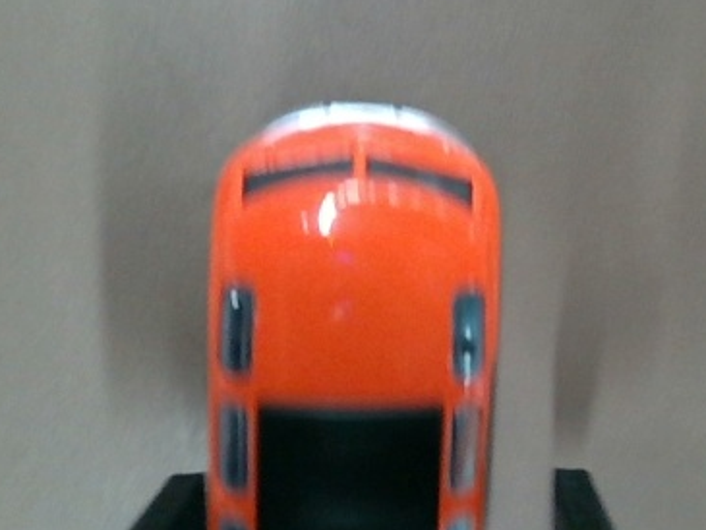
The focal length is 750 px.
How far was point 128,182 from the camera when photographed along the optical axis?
0.154 meters

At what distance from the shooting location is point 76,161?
0.504 feet

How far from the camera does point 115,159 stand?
153 mm

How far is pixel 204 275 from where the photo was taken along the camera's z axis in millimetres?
157

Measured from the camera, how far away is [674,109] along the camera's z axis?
5.83 inches

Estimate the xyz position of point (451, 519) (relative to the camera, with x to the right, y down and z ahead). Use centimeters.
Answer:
(1.7, 4.3, 12.8)

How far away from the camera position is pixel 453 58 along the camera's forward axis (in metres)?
0.148

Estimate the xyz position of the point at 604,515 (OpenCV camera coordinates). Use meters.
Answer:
(0.045, 0.045, 0.133)

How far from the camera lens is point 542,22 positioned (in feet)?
0.479

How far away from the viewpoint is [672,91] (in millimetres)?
148

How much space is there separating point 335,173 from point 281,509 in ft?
0.178

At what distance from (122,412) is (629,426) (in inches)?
4.23

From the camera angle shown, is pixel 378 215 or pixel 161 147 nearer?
pixel 378 215

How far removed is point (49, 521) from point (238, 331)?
75mm

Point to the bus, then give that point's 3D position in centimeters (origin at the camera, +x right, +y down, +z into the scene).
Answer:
(356, 306), at (0.1, 0.6, 12.0)

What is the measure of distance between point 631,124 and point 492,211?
0.119 ft

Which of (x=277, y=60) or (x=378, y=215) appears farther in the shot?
(x=277, y=60)
